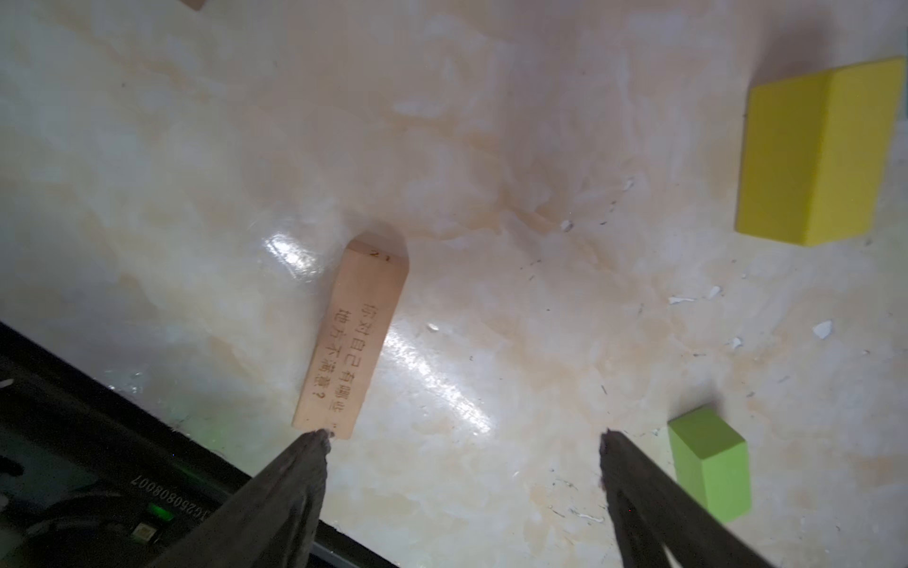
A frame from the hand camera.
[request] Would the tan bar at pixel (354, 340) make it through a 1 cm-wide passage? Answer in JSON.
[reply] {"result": false}
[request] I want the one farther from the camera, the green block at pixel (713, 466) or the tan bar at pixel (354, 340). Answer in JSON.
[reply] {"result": "green block"}
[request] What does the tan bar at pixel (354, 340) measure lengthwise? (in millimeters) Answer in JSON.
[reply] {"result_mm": 82}
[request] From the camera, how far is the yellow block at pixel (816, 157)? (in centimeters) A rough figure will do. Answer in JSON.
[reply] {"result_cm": 11}
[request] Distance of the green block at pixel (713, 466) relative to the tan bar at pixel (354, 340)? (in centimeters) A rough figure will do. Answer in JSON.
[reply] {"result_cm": 18}
